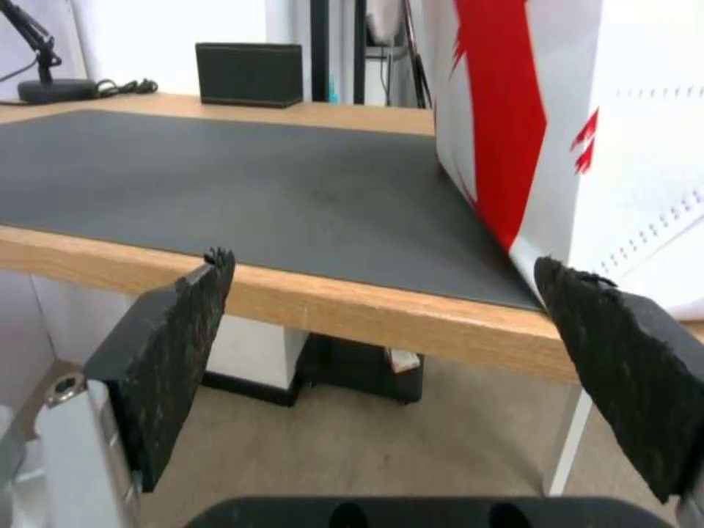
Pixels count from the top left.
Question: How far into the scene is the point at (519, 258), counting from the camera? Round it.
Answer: Maybe 21 cm.

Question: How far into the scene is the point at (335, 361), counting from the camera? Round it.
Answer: Maybe 136 cm.

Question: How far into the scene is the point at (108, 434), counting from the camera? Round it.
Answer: Maybe 7 cm.

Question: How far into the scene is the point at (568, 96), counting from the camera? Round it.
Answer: Maybe 17 cm.

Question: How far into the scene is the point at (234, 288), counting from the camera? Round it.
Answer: Maybe 23 cm.

